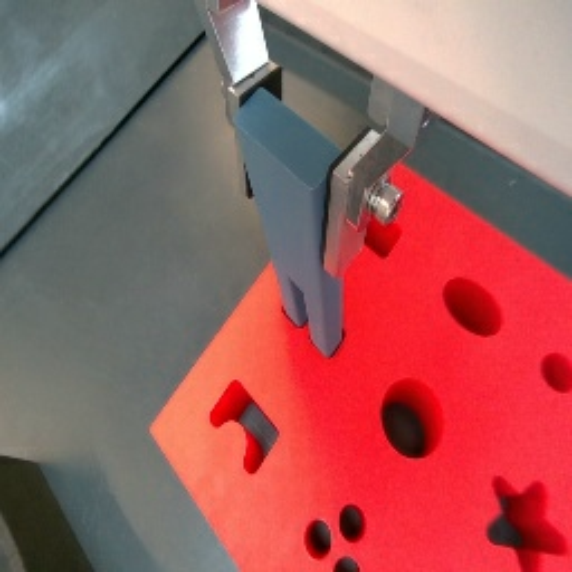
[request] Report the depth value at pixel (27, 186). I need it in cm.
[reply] 36
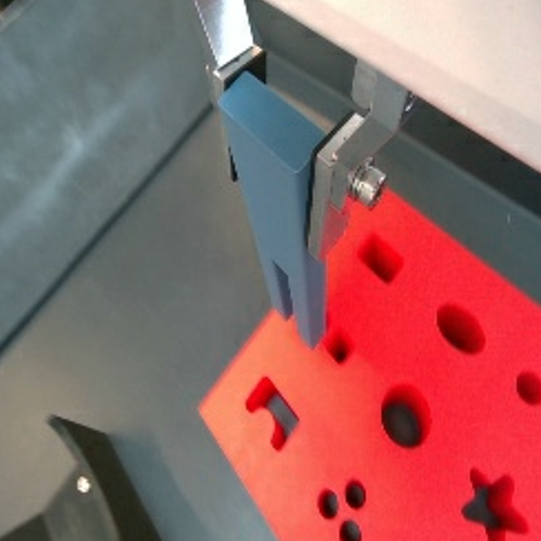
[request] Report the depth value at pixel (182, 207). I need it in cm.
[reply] 43
